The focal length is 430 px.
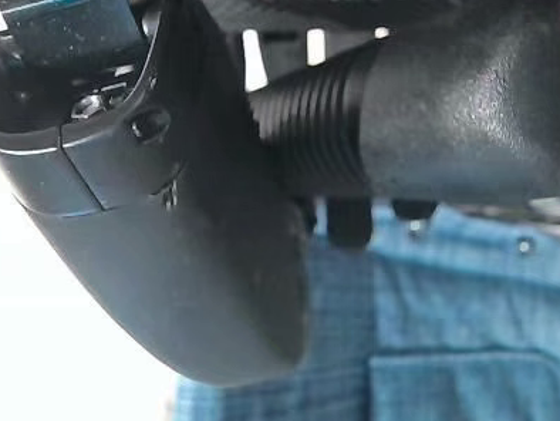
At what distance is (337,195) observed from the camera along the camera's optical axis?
0.08 metres

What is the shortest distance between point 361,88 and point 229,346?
53 millimetres

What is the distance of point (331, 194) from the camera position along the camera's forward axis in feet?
0.27

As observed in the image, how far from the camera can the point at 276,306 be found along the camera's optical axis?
0.09 metres

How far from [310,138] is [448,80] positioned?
0.03m

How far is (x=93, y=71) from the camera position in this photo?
5.8 centimetres

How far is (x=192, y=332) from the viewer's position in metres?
0.08

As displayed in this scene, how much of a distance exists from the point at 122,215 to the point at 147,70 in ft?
0.07

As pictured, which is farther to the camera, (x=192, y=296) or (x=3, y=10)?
(x=192, y=296)

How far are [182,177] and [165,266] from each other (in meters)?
0.02

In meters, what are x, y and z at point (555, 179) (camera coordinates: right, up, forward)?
(0.039, 0.004, 0.060)

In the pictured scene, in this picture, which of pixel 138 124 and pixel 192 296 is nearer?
pixel 138 124

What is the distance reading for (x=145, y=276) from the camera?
7.0 cm

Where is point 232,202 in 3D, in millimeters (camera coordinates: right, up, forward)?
(-8, 1, 70)

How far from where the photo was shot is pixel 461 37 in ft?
0.20

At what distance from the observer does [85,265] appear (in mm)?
69

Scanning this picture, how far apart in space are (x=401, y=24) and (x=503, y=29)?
0.02 metres

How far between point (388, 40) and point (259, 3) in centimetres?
2.3

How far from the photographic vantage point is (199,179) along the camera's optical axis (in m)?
0.06

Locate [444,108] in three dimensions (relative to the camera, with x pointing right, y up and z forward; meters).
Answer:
(0.025, 0.015, 0.063)
